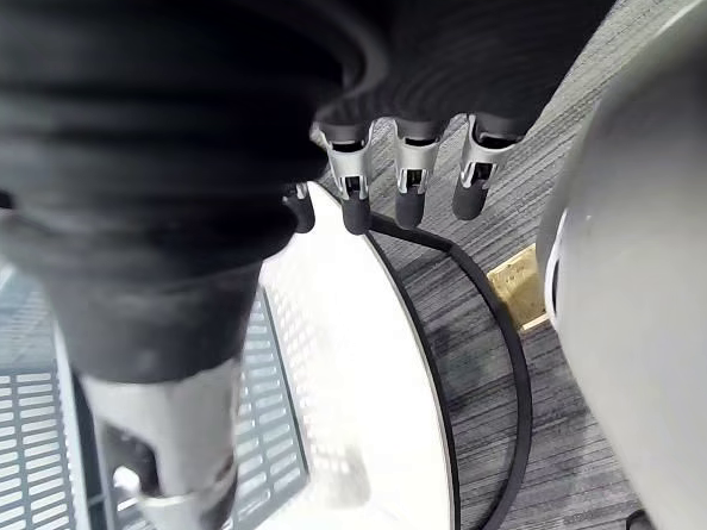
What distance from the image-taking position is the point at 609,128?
4.93 inches

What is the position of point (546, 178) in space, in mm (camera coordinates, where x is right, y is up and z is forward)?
(302, 135, 580)

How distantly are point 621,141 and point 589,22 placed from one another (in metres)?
0.07

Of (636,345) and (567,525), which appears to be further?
(567,525)

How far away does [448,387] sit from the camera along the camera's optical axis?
0.62 metres

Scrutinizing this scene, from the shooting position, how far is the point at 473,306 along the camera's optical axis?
2.008ft

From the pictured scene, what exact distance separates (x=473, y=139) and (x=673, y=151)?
0.177 ft

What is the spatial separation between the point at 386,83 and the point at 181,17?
0.04 metres

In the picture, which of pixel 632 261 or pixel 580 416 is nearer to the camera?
pixel 632 261

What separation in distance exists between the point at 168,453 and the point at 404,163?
0.461 ft

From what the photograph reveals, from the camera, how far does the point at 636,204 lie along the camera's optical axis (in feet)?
0.34

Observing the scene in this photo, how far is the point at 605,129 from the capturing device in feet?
0.42

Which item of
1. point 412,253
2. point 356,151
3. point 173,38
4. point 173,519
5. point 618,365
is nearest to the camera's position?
point 173,38

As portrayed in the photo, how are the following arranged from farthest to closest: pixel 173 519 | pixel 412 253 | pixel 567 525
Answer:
1. pixel 412 253
2. pixel 567 525
3. pixel 173 519

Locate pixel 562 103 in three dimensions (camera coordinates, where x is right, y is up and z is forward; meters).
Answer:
(0.325, 0.251, 0.583)

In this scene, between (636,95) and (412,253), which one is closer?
(636,95)

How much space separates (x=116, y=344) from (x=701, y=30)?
0.549 ft

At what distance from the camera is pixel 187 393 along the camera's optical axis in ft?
0.20

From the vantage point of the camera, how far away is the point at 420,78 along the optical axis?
7.4 cm

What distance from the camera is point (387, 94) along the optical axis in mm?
78

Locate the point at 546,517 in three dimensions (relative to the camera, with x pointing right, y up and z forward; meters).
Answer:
(0.284, -0.371, 0.511)

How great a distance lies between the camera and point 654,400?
86 mm

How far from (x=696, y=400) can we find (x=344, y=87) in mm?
97
